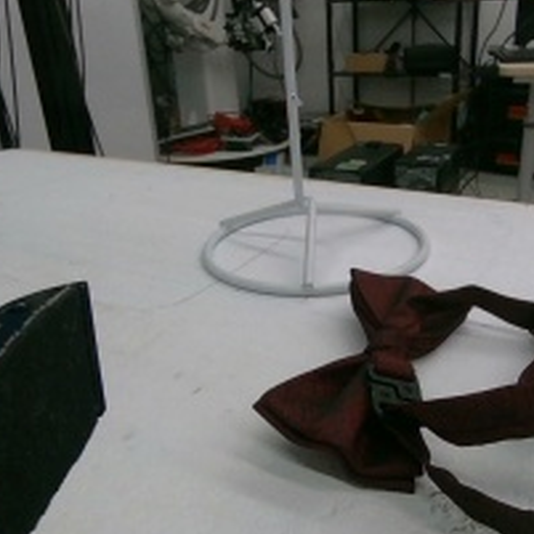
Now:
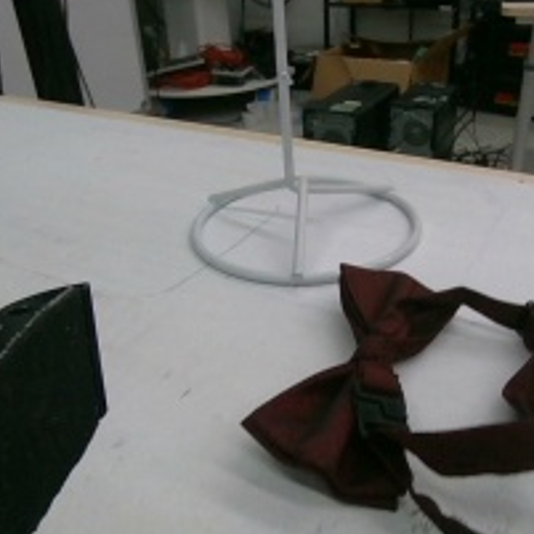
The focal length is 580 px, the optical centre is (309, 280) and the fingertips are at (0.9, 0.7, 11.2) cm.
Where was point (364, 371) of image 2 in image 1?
[377, 359]
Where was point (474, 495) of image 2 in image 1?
[493, 476]
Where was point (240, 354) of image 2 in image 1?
[251, 355]
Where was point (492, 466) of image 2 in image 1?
[512, 429]
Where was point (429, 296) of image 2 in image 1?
[440, 294]
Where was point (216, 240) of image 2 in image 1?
[227, 259]
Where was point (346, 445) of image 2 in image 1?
[361, 425]
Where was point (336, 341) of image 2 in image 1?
[347, 341]
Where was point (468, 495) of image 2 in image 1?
[488, 476]
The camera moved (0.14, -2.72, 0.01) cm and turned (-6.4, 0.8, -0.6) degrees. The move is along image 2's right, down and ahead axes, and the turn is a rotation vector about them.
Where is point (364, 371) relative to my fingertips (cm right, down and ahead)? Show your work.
Match in image 1: (377, 359)
Lens distortion: small
Corrected for the turn = (377, 359) rotated by (6.4, -0.8, 0.6) degrees = (368, 294)
Parallax in y = 294 - 371 = -77 px
Pixels from centre = 294 - 280 = 14 px
Depth = (focal length × move down - pixels from centre × move ahead) / parallax = (580 × (-2.72) - 14 × 0.01) / (-77) = (-1577.6 - 0.14) / (-77) = -1577.74 / (-77) = 20.5 cm
Right of the camera = (x - centre x) × depth / focal length = (364 - 309) × 20.5 / 580 = 1.9 cm
Down from the camera = (y - centre y) × depth / focal length = (371 - 280) × 20.5 / 580 = 3.2 cm
From the fingertips = (right, down, depth) - fingertips = (1.9, 3.2, 20.5) - (0.9, 0.7, 11.2) = (1.0, 2.5, 9.3) cm
Between the fingers? no
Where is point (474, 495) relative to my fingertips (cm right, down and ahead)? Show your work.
Match in image 1: (493, 476)
Lens distortion: small
Corrected for the turn = (493, 476) rotated by (6.4, -0.8, 0.6) degrees = (477, 407)
Parallax in y = 407 - 495 = -88 px
Pixels from centre = 407 - 280 = 127 px
Depth = (focal length × move down - pixels from centre × move ahead) / parallax = (580 × (-2.72) - 127 × 0.01) / (-88) = (-1577.6 - 1.27) / (-88) = -1578.87 / (-88) = 17.9 cm
Right of the camera = (x - centre x) × depth / focal length = (474 - 309) × 17.9 / 580 = 5.1 cm
Down from the camera = (y - centre y) × depth / focal length = (495 - 280) × 17.9 / 580 = 6.6 cm
From the fingertips = (right, down, depth) - fingertips = (5.1, 6.6, 17.9) - (0.9, 0.7, 11.2) = (4.2, 5.9, 6.7) cm
Between the fingers? no
